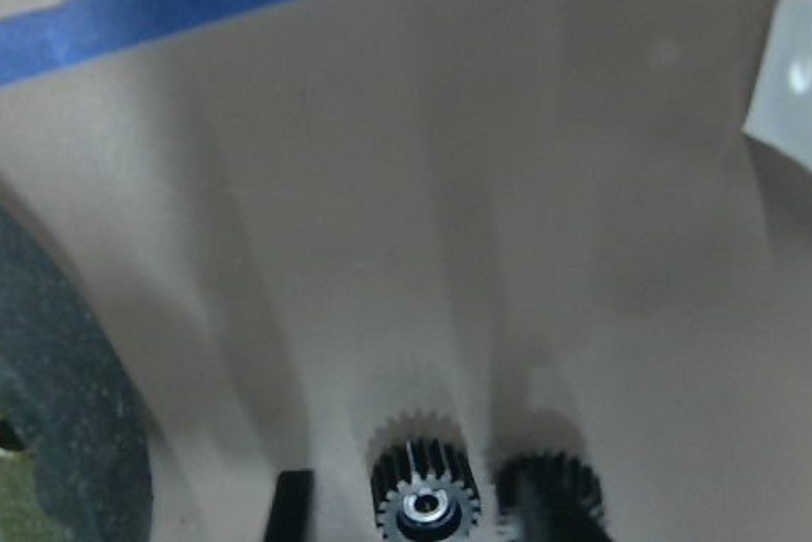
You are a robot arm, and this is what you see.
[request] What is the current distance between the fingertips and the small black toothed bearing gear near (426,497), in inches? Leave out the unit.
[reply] 0.2
